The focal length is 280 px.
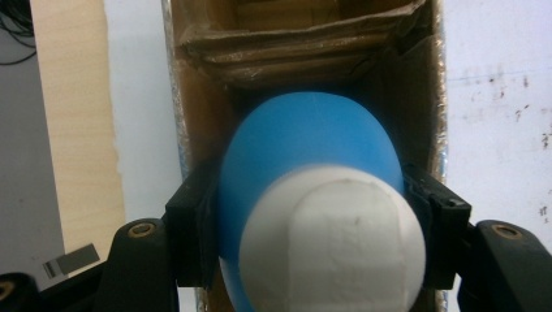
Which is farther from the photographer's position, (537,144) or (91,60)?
(91,60)

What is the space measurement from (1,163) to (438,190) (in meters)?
1.362

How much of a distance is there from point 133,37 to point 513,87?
37.6cm

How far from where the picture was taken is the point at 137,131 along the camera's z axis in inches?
11.38

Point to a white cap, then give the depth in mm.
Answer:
(332, 239), 54 mm

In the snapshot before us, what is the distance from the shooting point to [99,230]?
1.012ft

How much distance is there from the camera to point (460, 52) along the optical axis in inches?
10.54

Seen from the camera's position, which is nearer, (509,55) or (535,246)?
(535,246)

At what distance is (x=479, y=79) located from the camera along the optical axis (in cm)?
26.8

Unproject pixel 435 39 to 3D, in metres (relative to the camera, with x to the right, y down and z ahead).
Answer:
(0.060, -0.044, 0.105)

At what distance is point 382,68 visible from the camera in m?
0.158

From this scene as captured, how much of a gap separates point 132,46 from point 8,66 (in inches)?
41.51

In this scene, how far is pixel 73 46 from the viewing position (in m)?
0.298

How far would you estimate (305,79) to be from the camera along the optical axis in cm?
19.0

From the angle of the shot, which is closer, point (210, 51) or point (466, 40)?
point (210, 51)

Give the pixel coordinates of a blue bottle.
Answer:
(306, 142)

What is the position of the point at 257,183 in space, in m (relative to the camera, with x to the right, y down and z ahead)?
(-0.005, 0.007, 0.076)

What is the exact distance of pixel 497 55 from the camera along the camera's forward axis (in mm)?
267

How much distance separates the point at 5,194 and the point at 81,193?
1.019 m
